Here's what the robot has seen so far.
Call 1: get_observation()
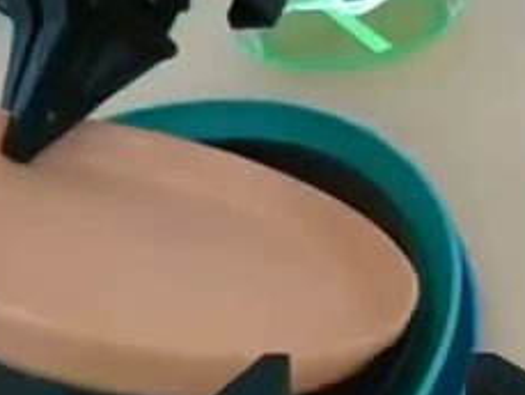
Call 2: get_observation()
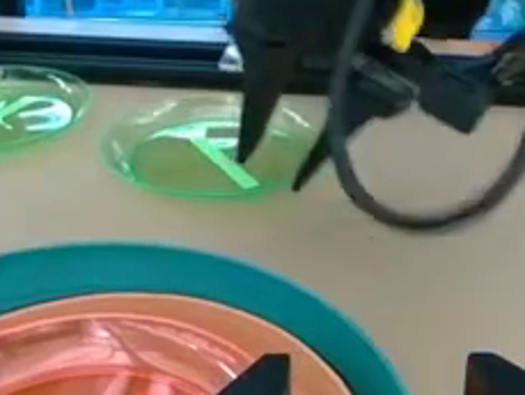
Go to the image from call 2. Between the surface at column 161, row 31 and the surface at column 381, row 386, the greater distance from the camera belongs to the surface at column 161, row 31.
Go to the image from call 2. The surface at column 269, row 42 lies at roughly 37 cm from the camera.
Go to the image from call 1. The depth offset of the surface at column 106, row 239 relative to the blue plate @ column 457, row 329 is 4 cm.
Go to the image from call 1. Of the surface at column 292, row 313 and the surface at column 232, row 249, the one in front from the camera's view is the surface at column 292, row 313.
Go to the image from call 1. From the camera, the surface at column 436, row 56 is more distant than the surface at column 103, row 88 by 13 cm.
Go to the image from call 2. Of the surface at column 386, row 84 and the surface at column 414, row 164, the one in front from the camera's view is the surface at column 386, row 84.
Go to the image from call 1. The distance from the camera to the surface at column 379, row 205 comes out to 30 cm.
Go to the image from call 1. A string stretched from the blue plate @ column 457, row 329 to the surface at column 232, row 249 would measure 9 cm.
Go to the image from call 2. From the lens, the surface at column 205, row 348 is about 29 cm away.
